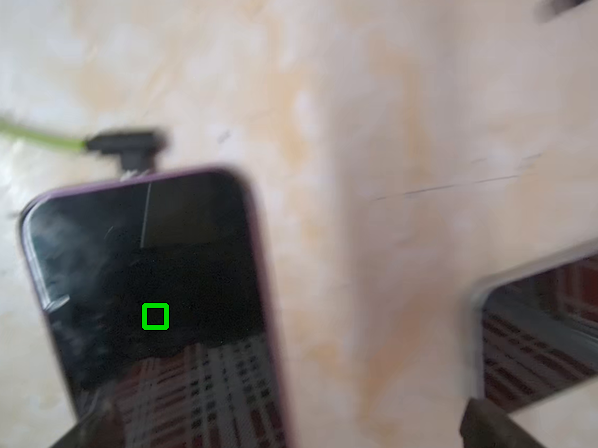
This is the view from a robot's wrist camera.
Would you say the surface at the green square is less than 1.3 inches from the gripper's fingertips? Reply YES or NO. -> NO
